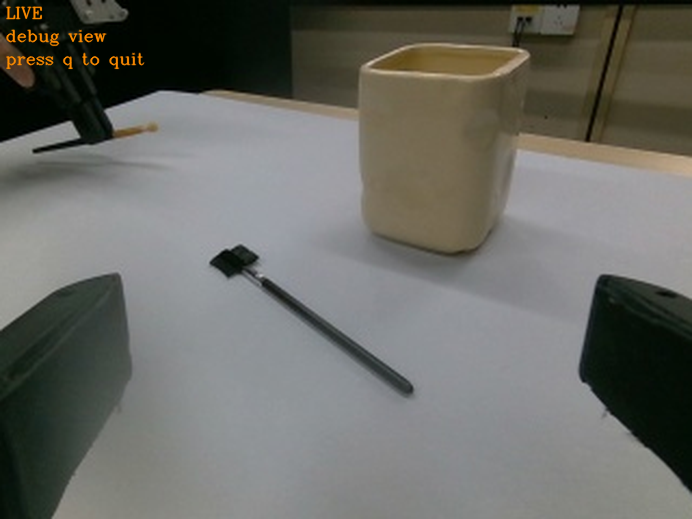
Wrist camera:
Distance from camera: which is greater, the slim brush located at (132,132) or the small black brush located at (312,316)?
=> slim brush
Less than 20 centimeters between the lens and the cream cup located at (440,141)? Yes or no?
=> No
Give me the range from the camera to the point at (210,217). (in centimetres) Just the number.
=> 36.1
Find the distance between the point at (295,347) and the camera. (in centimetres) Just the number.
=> 24.1
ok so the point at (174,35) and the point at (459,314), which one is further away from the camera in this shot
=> point at (174,35)
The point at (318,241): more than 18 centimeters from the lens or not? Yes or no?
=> Yes
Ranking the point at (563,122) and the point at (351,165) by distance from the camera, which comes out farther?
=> point at (563,122)
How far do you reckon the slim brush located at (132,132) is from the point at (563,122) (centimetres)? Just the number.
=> 133.0
